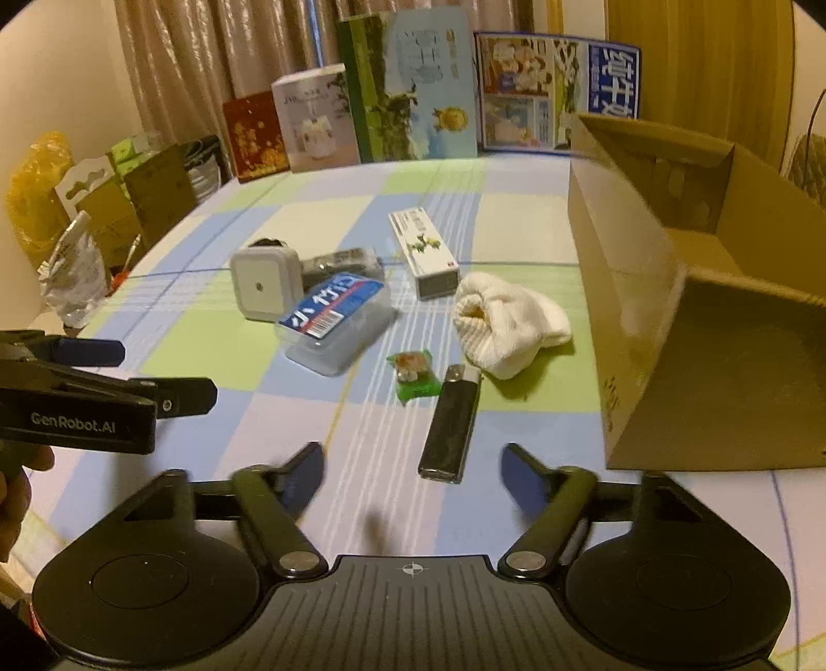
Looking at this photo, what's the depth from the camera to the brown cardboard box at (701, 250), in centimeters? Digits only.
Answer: 34.2
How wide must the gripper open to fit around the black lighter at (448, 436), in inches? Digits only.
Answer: 0.9
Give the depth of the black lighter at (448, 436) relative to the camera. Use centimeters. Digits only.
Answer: 21.6
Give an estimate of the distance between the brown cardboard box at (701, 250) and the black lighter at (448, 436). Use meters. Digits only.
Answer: 0.377
